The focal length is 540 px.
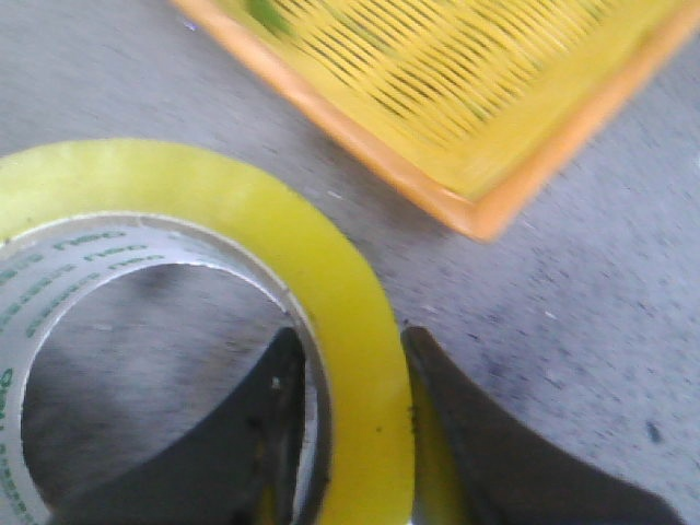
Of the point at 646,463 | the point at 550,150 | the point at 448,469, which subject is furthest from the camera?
the point at 646,463

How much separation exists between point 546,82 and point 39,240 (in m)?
0.220

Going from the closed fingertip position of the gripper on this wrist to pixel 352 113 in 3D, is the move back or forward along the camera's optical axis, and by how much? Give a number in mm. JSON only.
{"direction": "forward", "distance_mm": 79}

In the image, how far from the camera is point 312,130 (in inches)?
10.33

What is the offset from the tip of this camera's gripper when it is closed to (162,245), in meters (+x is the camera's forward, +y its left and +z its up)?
(0.005, 0.042, 0.032)

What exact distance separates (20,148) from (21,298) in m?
0.169

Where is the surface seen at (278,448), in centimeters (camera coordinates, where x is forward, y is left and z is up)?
(6.9, 0.9, -2.6)

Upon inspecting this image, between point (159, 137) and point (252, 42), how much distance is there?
88mm

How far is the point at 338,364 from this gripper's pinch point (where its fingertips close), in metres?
0.022

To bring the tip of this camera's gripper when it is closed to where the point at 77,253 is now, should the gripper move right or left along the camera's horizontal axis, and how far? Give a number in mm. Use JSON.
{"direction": "left", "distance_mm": 60}

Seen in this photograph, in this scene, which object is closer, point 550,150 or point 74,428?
point 550,150

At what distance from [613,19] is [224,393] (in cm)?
25.7

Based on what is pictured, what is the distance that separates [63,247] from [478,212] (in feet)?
0.410

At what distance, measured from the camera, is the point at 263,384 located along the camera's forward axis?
8.5 cm

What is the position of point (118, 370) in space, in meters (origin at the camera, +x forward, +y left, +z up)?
(0.232, 0.099, -0.055)

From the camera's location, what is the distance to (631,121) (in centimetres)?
26.5

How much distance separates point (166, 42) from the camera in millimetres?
277

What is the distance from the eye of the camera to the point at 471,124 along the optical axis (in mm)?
253

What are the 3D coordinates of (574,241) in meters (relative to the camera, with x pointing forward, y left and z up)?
(0.249, -0.103, 0.000)

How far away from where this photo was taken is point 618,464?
222 mm

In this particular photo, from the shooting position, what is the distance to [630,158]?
260 mm

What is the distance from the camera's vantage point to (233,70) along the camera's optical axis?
271mm

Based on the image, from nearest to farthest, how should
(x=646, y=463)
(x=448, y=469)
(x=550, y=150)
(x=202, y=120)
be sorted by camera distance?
1. (x=448, y=469)
2. (x=550, y=150)
3. (x=646, y=463)
4. (x=202, y=120)

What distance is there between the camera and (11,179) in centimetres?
10.1

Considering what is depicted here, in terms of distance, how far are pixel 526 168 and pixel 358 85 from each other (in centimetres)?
10.1

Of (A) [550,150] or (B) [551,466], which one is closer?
(B) [551,466]

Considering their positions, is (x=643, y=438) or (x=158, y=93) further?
(x=158, y=93)
